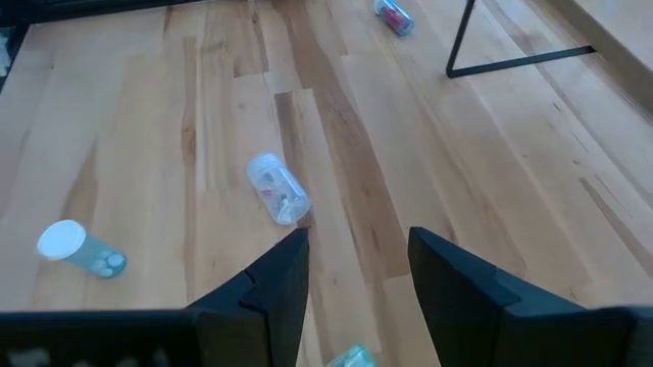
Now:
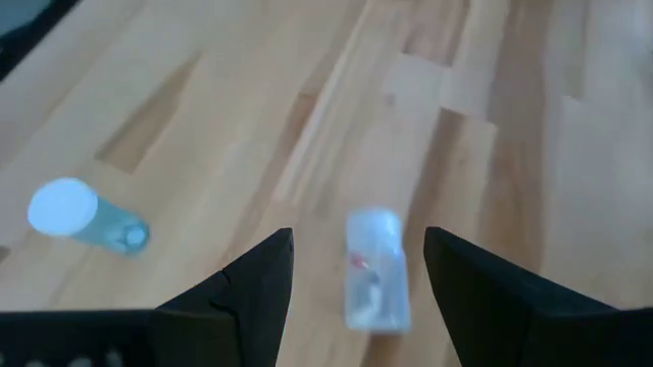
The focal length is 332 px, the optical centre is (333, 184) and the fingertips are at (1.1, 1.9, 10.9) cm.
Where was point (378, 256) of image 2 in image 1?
[279, 184]
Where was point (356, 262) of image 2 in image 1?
[268, 193]
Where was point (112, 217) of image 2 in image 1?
[96, 249]
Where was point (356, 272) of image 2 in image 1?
[271, 199]
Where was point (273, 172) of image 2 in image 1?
[189, 178]
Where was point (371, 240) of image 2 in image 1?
[267, 174]
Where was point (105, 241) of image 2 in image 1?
[96, 269]
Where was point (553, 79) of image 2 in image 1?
[329, 50]
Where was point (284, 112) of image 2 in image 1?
[177, 144]
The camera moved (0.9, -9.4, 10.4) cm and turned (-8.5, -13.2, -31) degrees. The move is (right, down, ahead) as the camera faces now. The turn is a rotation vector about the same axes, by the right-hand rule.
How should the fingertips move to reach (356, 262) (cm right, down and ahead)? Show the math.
In image 1: (268, 193)
Lens distortion: small
Corrected for the turn = (268, 193) rotated by (8.5, 13.2, 31) degrees = (359, 131)
Disparity in y = 131 - 262 = -131 px
Pixels from centre = 131 - 184 = -53 px
Depth = (focal length · move down - pixels from centre · move ahead) / disparity = (332 · (-9.4) - (-53) · 10.4) / (-131) = (-3120.8 - (-551.2)) / (-131) = -2569.6 / (-131) = 19.6 cm
Right of the camera = (x - centre x) · depth / focal length = (356 - 333) · 19.6 / 332 = 1.4 cm
Down from the camera = (y - centre y) · depth / focal length = (262 - 184) · 19.6 / 332 = 4.6 cm
From the fingertips = (right, down, depth) - fingertips = (1.4, 4.6, 19.6) - (1.1, 1.9, 10.9) = (0.3, 2.7, 8.7) cm
Would the fingertips close on that exact spot? no
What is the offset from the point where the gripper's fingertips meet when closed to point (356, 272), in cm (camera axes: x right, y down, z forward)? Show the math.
In image 1: (271, 199)
Lens distortion: small
Corrected for the turn = (271, 199) rotated by (8.5, 13.2, 31) degrees = (359, 138)
Disparity in y = 138 - 272 = -134 px
Pixels from centre = 138 - 184 = -46 px
Depth = (focal length · move down - pixels from centre · move ahead) / disparity = (332 · (-9.4) - (-46) · 10.4) / (-134) = (-3120.8 - (-478.4)) / (-134) = -2642.4 / (-134) = 19.7 cm
Right of the camera = (x - centre x) · depth / focal length = (356 - 333) · 19.7 / 332 = 1.4 cm
Down from the camera = (y - centre y) · depth / focal length = (272 - 184) · 19.7 / 332 = 5.2 cm
From the fingertips = (right, down, depth) - fingertips = (1.4, 5.2, 19.7) - (1.1, 1.9, 10.9) = (0.3, 3.3, 8.8) cm
Would the fingertips close on that exact spot? no
